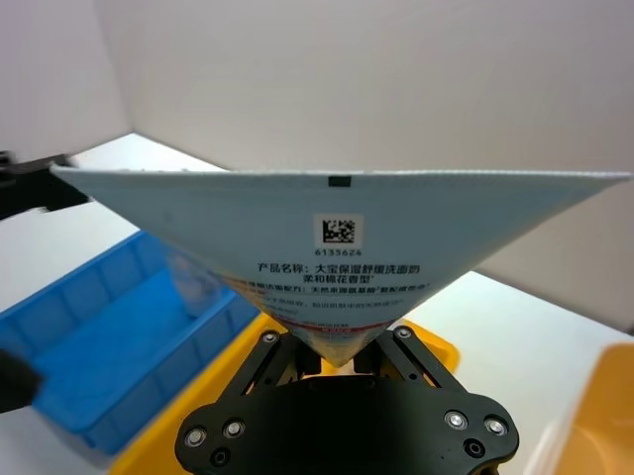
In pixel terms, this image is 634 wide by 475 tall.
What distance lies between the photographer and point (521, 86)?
372 mm

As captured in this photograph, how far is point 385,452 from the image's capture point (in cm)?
9.6

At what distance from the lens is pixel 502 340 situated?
436 millimetres

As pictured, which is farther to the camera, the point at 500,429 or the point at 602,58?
the point at 602,58

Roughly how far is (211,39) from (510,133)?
1.416 ft

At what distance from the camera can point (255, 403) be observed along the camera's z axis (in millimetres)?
114

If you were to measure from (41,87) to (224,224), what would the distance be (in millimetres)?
837

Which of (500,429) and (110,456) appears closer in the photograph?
(500,429)

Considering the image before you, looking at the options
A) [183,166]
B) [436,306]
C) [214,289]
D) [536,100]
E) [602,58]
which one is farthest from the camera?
[183,166]

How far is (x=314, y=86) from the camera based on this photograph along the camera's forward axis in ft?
1.670

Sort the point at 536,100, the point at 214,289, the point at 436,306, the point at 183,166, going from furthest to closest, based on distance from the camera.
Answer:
the point at 183,166
the point at 436,306
the point at 214,289
the point at 536,100

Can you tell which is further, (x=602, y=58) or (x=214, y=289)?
(x=214, y=289)

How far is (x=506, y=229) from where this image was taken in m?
0.079

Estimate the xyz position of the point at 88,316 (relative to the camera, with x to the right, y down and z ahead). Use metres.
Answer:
(-0.274, 0.094, 0.461)

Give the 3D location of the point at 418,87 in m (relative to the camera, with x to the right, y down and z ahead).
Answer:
(0.111, -0.167, 0.431)

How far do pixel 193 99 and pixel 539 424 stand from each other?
66.5cm

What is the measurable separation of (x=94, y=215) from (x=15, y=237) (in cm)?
11.1

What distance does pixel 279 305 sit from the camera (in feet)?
0.339

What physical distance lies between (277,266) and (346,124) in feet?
1.497

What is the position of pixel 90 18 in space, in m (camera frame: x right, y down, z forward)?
(-0.418, -0.402, 0.706)

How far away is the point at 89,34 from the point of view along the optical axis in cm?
71.7

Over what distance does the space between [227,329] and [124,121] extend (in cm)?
62.5

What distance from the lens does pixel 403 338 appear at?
15.2 centimetres
